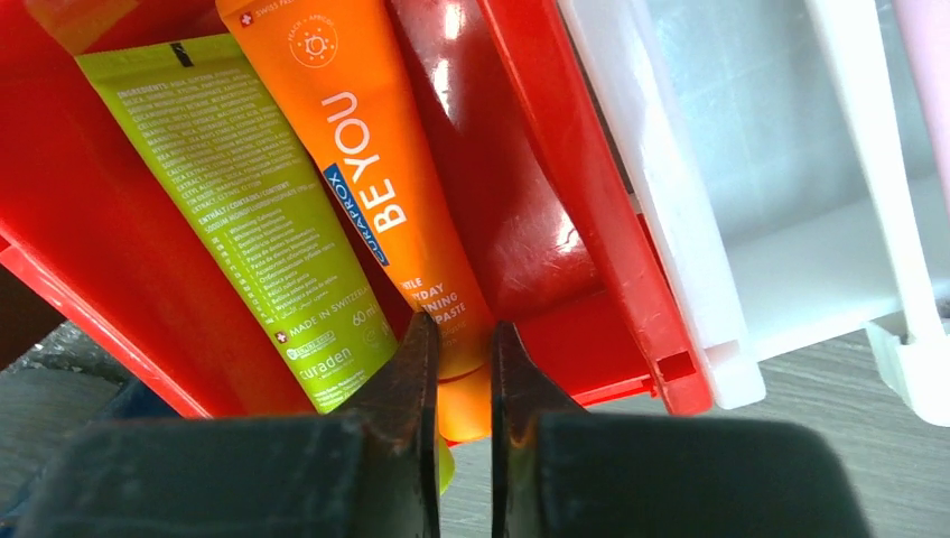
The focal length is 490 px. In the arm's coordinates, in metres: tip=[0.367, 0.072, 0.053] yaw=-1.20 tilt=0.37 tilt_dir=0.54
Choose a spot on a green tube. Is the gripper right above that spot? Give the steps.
Green tube: at (186, 98)
Where the gripper would land: (475, 267)
Gap right in the picture ≈ -0.067 m
Gap up in the picture ≈ 0.067 m
Picture right, in the arm's axes = (cos(yaw), sin(yaw)) = (cos(-1.20), sin(-1.20)) = (0.362, -0.932)
Picture up, in the arm's axes = (-sin(yaw), cos(yaw)) = (0.932, 0.362)
Move = gap right · picture right + gap up · picture up = -0.067 · (0.362, -0.932) + 0.067 · (0.932, 0.362) = (0.038, 0.087) m
Target = tip + move = (0.367, 0.072) + (0.038, 0.087) = (0.405, 0.159) m
Distance to move = √(0.038² + 0.087²) = 0.095 m
Lined up (within 0.02 m)? 0.095 ≥ 0.02, so no
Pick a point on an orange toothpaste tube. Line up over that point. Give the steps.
Orange toothpaste tube: at (318, 44)
Where the gripper would land: (475, 267)
Gap right in the picture ≈ -0.037 m
Gap up in the picture ≈ 0.079 m
Picture right, in the arm's axes = (cos(yaw), sin(yaw)) = (cos(-1.20), sin(-1.20)) = (0.362, -0.932)
Picture up, in the arm's axes = (-sin(yaw), cos(yaw)) = (0.932, 0.362)
Move = gap right · picture right + gap up · picture up = -0.037 · (0.362, -0.932) + 0.079 · (0.932, 0.362) = (0.060, 0.063) m
Target = tip + move = (0.367, 0.072) + (0.060, 0.063) = (0.427, 0.135) m
Distance to move = √(0.060² + 0.063²) = 0.087 m
Lined up to begin with (within 0.02 m)? 0.087 ≥ 0.02, so no
